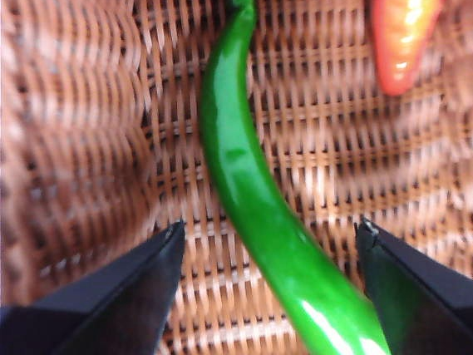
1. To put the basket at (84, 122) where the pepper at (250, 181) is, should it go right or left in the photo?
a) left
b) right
b
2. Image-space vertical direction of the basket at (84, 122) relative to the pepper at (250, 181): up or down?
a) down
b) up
b
